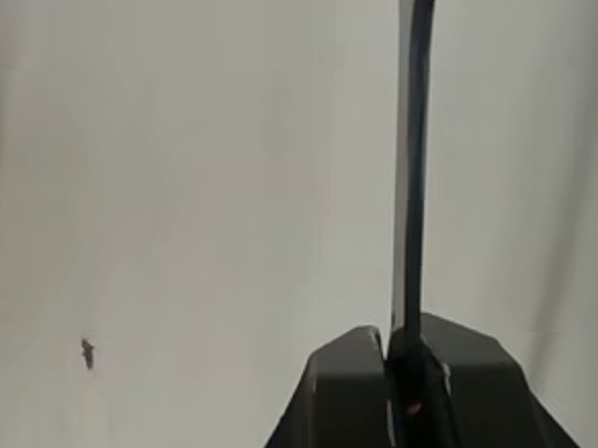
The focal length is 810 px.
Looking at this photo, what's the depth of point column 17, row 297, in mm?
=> 201mm
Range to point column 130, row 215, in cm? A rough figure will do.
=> 19cm
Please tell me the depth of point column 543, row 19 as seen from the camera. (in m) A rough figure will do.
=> 0.16m
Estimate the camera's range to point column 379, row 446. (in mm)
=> 68mm
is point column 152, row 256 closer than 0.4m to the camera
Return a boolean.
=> true
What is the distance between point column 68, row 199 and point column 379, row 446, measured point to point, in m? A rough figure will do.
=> 0.15m
